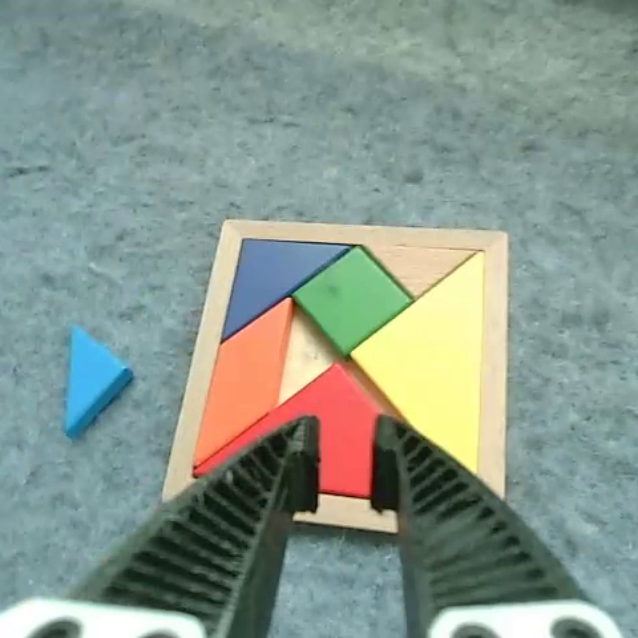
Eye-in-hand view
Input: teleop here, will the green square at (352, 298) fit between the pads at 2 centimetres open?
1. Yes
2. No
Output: 2
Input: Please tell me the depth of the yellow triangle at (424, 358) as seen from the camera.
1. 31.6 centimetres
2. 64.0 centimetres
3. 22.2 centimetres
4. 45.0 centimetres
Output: 3
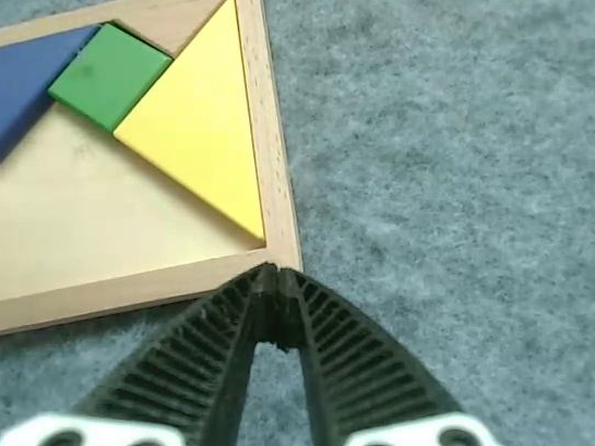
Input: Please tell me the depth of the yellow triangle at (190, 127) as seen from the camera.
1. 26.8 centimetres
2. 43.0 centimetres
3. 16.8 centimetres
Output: 3
